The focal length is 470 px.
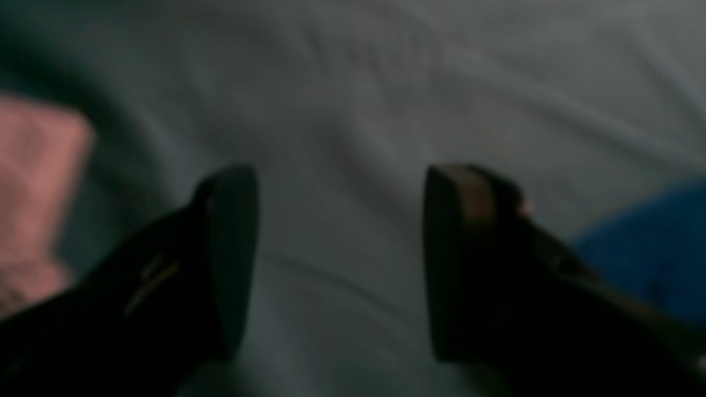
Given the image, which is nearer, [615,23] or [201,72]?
[201,72]

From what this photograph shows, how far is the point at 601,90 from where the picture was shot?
32.3 centimetres

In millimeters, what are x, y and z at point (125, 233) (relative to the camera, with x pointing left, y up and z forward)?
(98, -15, 199)

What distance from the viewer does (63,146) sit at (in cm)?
19.9

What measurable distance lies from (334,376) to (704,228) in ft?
0.920

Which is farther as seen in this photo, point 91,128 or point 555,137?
point 555,137

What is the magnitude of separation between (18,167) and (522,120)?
0.872ft

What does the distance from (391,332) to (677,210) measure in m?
0.227

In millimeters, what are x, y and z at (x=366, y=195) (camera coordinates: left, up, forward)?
(-7, 1, 244)

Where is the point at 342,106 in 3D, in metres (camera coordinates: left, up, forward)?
(0.006, 0.049, 0.252)

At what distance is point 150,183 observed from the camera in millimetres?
207

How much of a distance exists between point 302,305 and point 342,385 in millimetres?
42

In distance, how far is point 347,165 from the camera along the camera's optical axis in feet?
0.801

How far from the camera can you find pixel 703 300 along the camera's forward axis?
30.3 cm

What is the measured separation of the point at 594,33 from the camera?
1.095 ft

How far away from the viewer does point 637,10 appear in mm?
356

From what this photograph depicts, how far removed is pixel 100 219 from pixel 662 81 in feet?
1.249

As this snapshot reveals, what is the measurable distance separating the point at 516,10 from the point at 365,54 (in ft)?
0.392

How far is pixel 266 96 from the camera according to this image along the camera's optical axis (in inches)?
9.38

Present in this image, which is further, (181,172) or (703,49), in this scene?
(703,49)

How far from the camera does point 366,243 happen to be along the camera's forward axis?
0.237m
